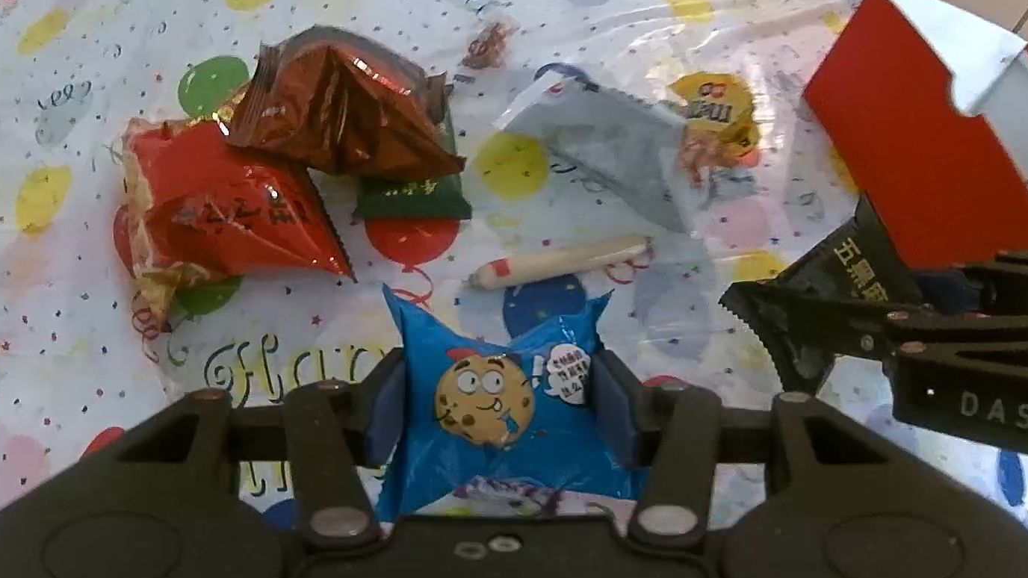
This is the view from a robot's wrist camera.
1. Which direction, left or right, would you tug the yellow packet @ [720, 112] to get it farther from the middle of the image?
right
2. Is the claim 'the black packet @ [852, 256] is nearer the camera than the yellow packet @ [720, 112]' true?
yes
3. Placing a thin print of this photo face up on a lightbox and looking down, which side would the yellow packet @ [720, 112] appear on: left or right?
right
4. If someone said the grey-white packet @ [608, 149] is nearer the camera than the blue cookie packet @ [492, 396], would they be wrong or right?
wrong
